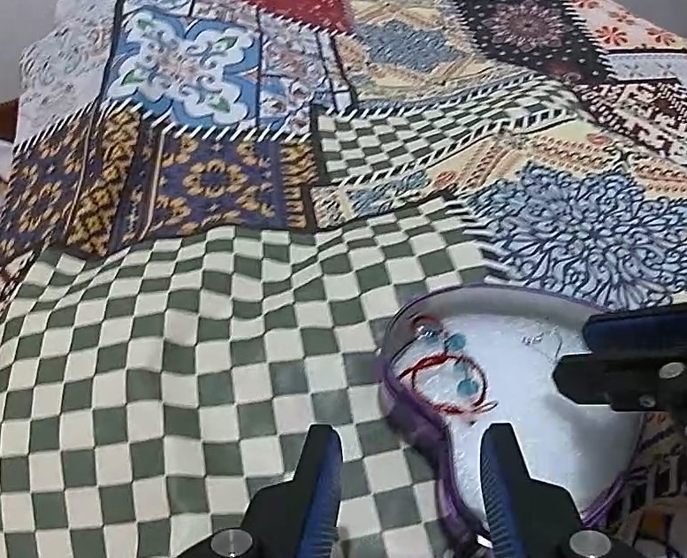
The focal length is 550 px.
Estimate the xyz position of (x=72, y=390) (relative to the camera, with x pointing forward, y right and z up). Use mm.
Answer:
(196, -110, -43)

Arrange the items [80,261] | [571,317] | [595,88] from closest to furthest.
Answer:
1. [571,317]
2. [80,261]
3. [595,88]

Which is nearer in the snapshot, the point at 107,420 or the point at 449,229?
the point at 107,420

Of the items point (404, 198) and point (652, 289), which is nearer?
point (652, 289)

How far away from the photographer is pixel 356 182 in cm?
34.9

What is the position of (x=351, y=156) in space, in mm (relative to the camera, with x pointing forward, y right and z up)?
(384, 5, 87)

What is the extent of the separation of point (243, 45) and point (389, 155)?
0.173 m

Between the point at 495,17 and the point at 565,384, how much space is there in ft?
1.904

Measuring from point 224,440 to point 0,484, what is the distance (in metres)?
0.096

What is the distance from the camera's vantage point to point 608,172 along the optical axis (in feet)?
0.965

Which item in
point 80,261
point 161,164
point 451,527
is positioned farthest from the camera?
point 161,164

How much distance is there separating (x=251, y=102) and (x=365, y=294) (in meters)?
0.234

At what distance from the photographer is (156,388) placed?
199 millimetres

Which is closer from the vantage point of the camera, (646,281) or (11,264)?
(646,281)

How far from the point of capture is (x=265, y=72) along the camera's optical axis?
0.423m

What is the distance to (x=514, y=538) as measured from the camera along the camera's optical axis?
77 millimetres

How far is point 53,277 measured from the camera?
0.853ft

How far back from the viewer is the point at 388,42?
551 mm

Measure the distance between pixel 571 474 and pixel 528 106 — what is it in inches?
11.13

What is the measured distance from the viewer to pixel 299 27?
1.689ft

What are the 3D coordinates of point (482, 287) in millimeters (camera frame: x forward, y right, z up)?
(202, 53, -3)

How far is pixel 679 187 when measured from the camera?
266 mm

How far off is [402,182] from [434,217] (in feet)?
0.201
